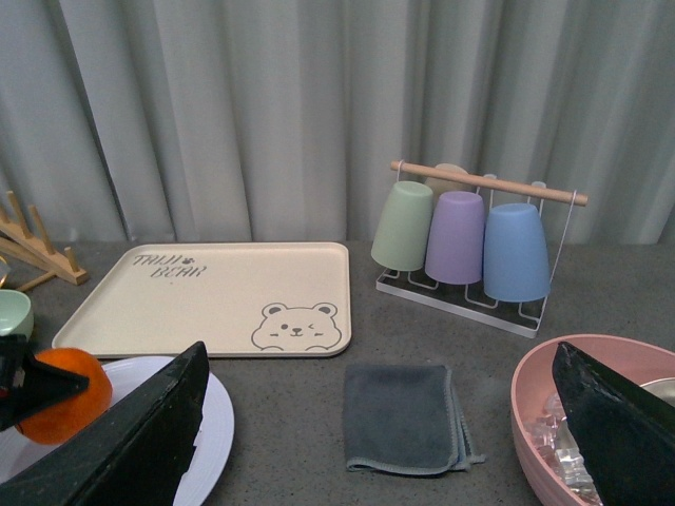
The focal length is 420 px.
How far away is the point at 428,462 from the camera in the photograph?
1.273 feet

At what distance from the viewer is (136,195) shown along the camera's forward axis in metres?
0.726

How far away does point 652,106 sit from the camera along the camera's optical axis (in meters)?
0.673

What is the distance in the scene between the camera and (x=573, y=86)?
679 mm

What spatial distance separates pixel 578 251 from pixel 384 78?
0.460 metres

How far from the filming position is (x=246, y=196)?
0.750 metres

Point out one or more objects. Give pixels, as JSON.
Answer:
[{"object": "pink bowl", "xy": [539, 423]}]

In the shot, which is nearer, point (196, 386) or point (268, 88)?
point (196, 386)

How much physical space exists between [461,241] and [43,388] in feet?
1.497

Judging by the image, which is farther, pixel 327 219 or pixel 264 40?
pixel 327 219

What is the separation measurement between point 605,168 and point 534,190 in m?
0.282

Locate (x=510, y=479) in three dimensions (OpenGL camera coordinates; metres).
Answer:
(0.157, -0.201, -0.378)

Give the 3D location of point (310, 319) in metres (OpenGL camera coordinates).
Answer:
(-0.038, -0.086, -0.584)

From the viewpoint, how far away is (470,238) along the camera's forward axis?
527 mm

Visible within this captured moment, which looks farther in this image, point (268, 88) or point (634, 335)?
point (268, 88)

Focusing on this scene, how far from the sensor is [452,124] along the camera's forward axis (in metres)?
0.691

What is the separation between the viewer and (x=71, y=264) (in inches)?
25.97

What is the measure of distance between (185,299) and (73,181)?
0.314m
